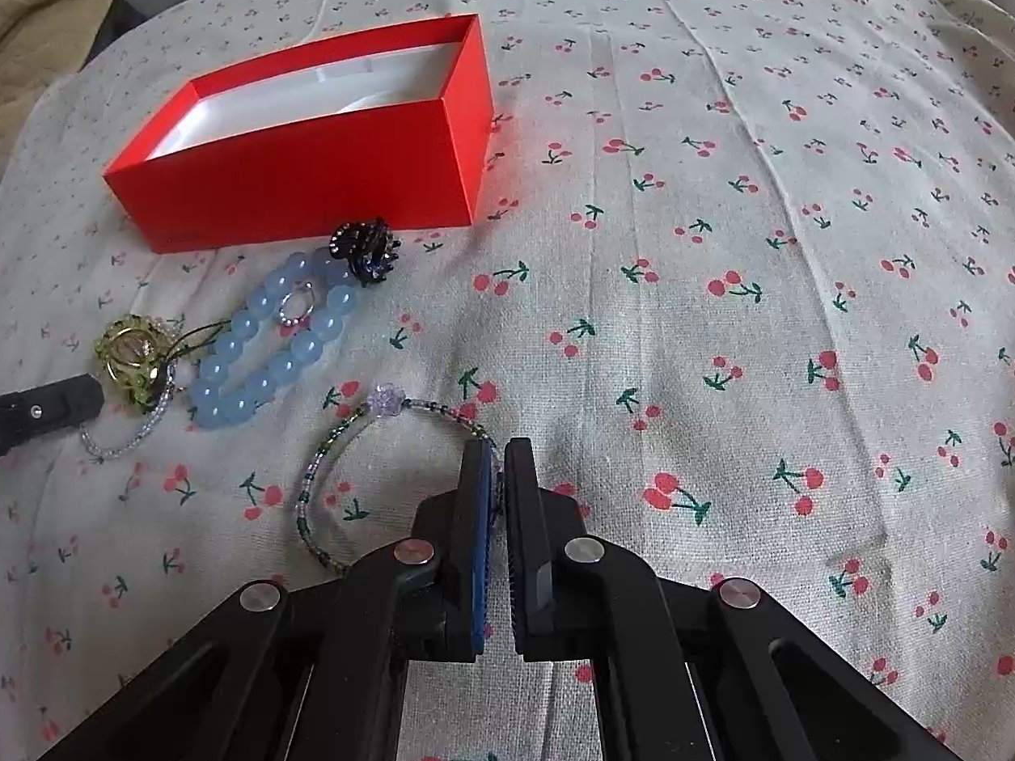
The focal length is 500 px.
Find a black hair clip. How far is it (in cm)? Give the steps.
Location: (364, 244)
Endpoints: (349, 266), (387, 226)
Span in the image = √((387 - 349)² + (266 - 226)²) = 55 px
Actual span ≈ 2.0 cm
Distance from the camera = focal length × actual span / span in the image = 500 × 2.0 / 55 = 18.2 cm
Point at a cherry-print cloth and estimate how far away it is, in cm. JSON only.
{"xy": [795, 277], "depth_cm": 15.1}
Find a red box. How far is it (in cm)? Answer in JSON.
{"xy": [310, 138], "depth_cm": 16.1}
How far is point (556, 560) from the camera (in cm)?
7.7
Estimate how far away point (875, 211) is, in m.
0.164
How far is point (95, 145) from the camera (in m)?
0.333
